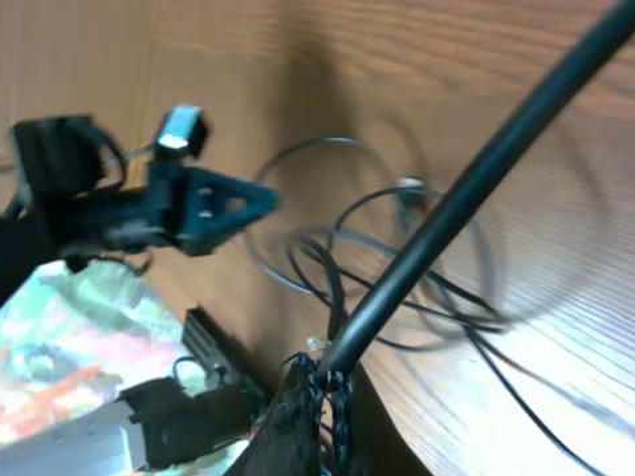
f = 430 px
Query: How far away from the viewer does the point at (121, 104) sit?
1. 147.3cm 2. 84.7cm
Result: 2. 84.7cm
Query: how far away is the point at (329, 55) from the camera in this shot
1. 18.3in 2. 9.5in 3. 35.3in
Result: 1. 18.3in
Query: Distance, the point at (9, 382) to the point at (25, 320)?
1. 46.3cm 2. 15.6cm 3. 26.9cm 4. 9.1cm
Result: 2. 15.6cm
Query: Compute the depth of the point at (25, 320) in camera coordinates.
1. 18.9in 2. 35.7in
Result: 2. 35.7in
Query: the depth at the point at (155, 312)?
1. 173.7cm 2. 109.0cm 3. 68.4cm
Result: 2. 109.0cm
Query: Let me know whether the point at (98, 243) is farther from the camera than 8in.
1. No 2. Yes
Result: 2. Yes
